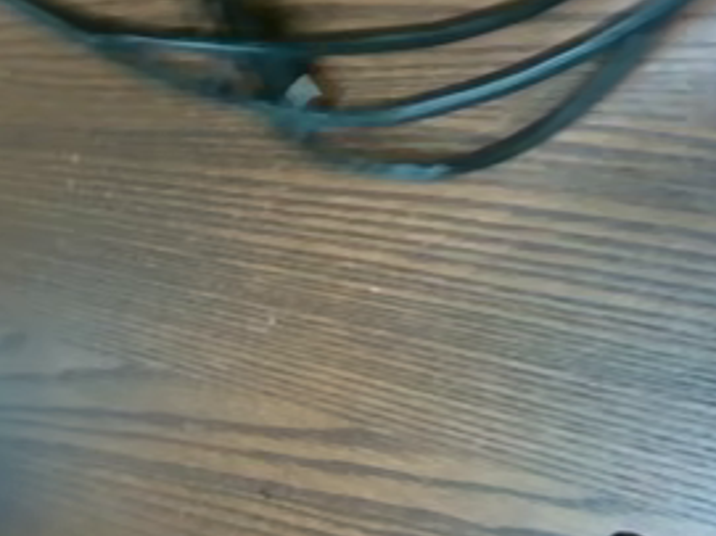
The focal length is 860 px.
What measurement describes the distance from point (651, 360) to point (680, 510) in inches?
1.54

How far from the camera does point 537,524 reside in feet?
0.789

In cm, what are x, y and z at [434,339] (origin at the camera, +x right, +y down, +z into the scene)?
(2.0, 2.0, 24.1)

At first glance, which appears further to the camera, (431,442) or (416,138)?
(431,442)

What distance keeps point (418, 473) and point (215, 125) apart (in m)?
0.122

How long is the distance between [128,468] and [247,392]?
0.285ft

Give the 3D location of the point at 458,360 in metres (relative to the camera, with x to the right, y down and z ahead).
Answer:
(0.026, 0.025, 0.239)

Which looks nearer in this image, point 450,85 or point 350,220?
point 450,85

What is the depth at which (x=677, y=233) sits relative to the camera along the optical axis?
0.645ft

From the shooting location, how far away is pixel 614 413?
218 mm

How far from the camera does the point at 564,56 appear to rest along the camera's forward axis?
198mm

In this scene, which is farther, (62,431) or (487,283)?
(62,431)

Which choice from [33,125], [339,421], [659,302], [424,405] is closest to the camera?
[659,302]

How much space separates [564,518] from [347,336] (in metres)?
0.077

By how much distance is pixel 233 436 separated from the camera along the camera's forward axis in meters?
0.301

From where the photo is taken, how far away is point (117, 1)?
0.882 ft

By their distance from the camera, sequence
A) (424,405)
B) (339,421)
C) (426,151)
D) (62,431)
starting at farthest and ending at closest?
(62,431), (339,421), (424,405), (426,151)

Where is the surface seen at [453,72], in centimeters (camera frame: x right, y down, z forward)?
(2.2, -4.8, 21.3)

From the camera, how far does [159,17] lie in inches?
10.26

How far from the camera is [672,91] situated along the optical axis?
7.40 inches

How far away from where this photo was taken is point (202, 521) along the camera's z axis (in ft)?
1.069

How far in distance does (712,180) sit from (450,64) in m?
0.065

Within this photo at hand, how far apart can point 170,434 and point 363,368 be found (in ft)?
0.334
